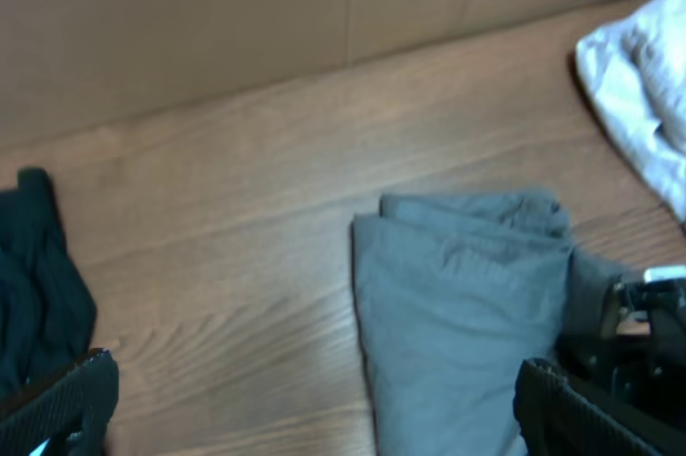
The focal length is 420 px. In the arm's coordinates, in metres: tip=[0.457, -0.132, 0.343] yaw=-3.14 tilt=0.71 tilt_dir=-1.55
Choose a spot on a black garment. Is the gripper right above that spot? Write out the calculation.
Black garment: at (0, 312)
Spot straight below the gripper: (322, 343)
Gap right in the image ≈ -0.319 m
Gap up in the image ≈ 0.026 m
Image right, in the arm's axes = (cos(yaw), sin(yaw)) = (cos(-3.14), sin(-3.14)) = (-1.000, -0.002)
Image up, in the arm's axes = (-sin(yaw), cos(yaw)) = (0.002, -1.000)
Move = gap right · image right + gap up · image up = -0.319 · (-1.000, -0.002) + 0.026 · (0.002, -1.000) = (0.319, -0.025) m
Target = tip + move = (0.457, -0.132) + (0.319, -0.025) = (0.776, -0.157) m
Length of the move = √(0.319² + (-0.025)²) = 0.320 m
Lined up (within 0.02 m)? 0.320 ≥ 0.02, so no
